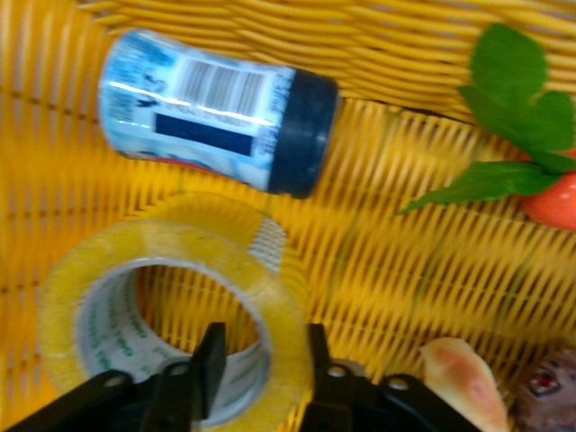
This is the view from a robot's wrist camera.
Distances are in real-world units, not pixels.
Going straight from point (292,265) to point (184,105) covers 78 mm.
In the real scene, the tape at (175,310) and point (552,337) are separated by 197 mm, point to point.
The camera is separated from point (552,337) by 175 mm.
The scene depth at the tape at (175,310) is 190 mm.
The actual distance between point (59,351) and point (130,150) is close to 86 mm.
